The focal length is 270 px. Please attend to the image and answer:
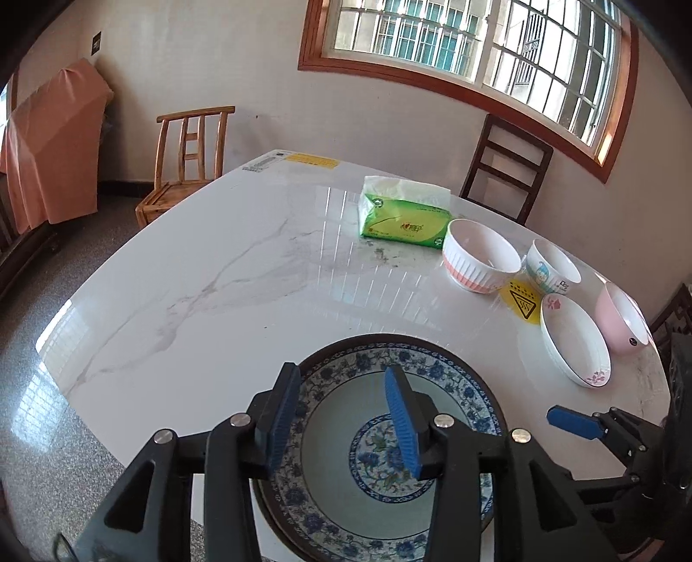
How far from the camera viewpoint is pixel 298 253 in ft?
1.09

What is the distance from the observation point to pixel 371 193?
351mm

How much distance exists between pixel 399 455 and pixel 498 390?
13.5cm

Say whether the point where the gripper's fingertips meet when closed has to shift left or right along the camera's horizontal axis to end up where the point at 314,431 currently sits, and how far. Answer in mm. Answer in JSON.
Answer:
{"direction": "left", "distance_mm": 20}

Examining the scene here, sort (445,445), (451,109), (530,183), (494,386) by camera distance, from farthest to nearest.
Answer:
(530,183) → (451,109) → (494,386) → (445,445)

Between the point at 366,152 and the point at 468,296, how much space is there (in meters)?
0.96

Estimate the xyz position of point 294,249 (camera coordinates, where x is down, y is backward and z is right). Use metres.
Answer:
(-0.064, -0.335, -0.060)

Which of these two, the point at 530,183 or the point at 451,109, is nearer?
the point at 451,109

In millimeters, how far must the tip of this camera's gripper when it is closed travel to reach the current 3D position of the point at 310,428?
84

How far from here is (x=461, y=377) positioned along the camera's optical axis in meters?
0.21

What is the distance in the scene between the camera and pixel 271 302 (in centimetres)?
27.1

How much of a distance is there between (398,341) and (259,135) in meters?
1.27

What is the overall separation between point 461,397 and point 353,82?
1161 mm

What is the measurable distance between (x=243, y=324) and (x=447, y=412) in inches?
8.16

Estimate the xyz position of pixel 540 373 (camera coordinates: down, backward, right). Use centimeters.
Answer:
(9.2, -25.1, 24.8)

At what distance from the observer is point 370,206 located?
34.7 cm

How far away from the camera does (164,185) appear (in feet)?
3.25

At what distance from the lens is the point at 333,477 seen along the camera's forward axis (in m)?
0.16

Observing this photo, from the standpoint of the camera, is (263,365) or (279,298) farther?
(279,298)

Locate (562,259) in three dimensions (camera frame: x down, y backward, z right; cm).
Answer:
(-7.4, -36.2, 41.0)

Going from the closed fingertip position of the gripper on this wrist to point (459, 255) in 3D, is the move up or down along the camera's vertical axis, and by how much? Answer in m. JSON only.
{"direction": "up", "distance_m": 0.087}

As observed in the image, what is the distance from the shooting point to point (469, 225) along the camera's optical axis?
0.34 metres

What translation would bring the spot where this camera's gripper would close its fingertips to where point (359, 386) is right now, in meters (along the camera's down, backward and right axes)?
(0.037, -0.078, 0.015)

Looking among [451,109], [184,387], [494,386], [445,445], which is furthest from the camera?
[451,109]

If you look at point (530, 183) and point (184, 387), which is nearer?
point (184, 387)

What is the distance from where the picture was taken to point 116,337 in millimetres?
205

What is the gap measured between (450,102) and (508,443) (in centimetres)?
117.0
